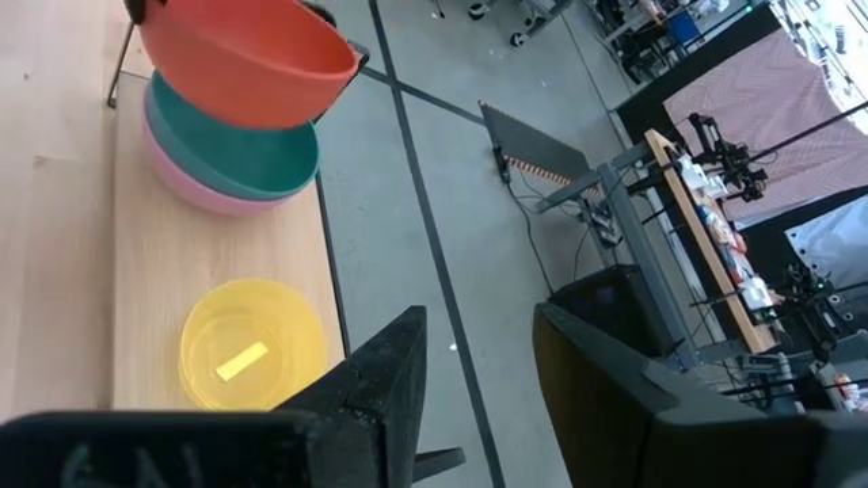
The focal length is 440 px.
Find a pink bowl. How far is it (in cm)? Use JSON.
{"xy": [236, 208], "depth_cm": 37.6}
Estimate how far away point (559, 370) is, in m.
0.09
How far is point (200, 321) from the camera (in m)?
0.36
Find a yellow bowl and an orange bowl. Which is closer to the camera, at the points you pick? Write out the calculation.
Yellow bowl: pixel (251, 361), depth ~ 38.1 cm
Orange bowl: pixel (209, 41), depth ~ 25.4 cm
Depths: 25.4 < 38.1
Answer: orange bowl
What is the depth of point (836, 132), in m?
3.19
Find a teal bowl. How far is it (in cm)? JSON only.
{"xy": [254, 164], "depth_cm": 43.0}
